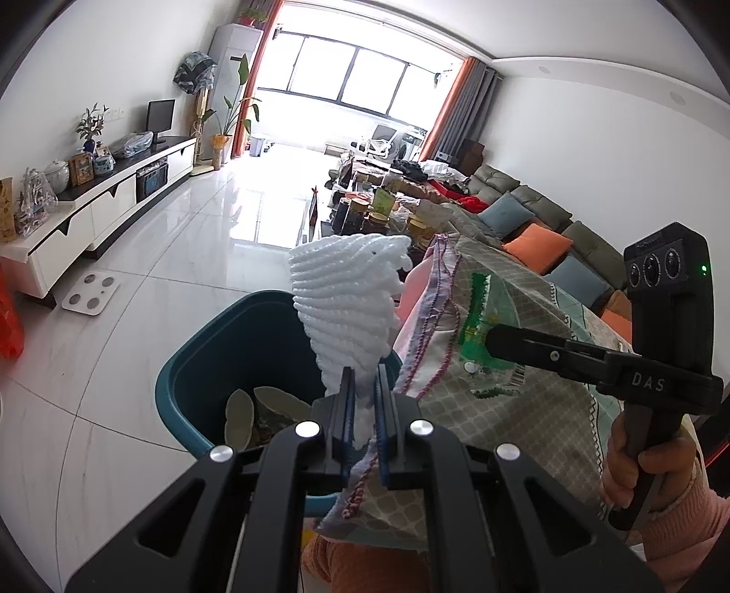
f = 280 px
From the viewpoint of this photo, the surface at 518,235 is 191.8 centimeters away.
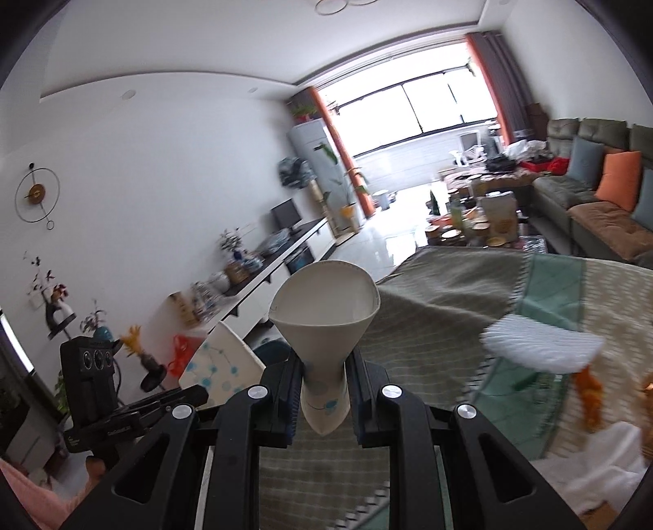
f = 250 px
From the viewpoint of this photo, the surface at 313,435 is 20.0 centimeters away.
